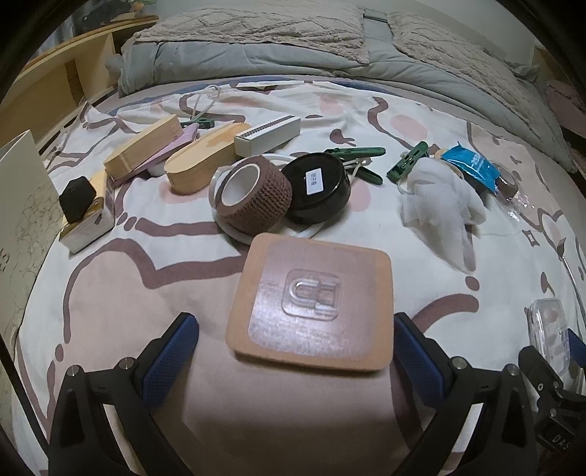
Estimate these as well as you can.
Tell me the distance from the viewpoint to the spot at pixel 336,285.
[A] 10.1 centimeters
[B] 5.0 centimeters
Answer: [A] 10.1 centimeters
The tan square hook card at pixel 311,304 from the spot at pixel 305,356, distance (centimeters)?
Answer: 2.3 centimeters
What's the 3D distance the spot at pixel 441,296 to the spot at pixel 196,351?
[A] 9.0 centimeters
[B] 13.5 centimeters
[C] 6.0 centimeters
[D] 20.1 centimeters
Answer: [B] 13.5 centimeters
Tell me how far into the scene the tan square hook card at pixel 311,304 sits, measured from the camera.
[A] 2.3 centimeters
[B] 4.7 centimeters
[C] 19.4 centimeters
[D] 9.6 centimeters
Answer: [D] 9.6 centimeters
